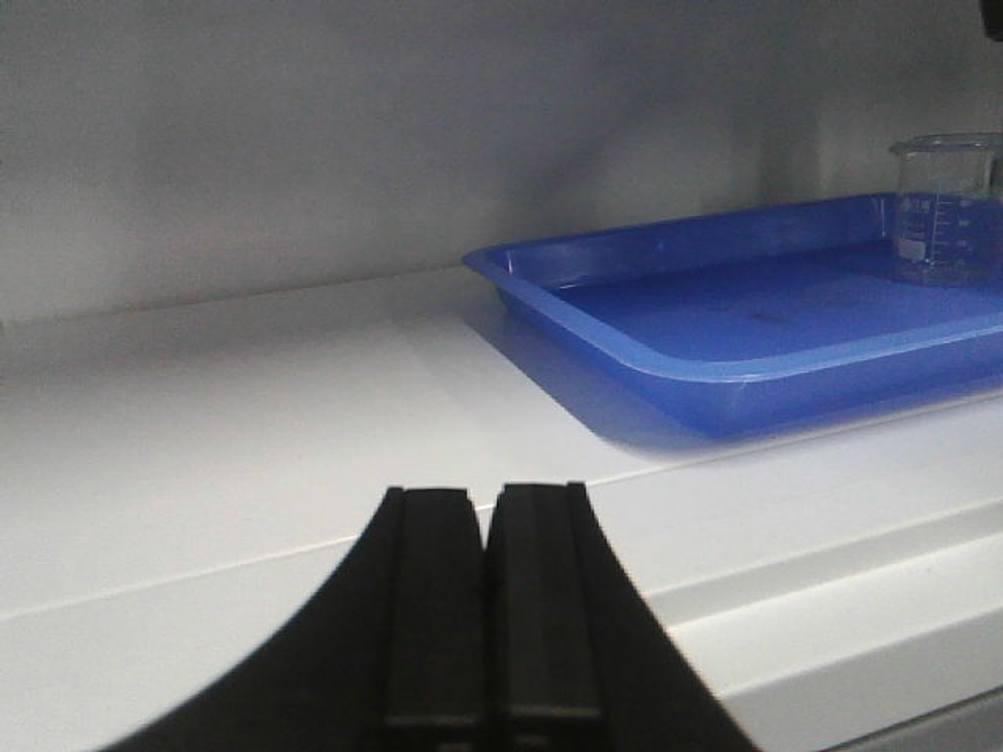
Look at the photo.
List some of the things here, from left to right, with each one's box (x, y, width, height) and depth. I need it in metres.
blue plastic tray: [464, 194, 539, 240]; 0.400 m
clear glass beaker: [890, 133, 113, 154]; 0.417 m

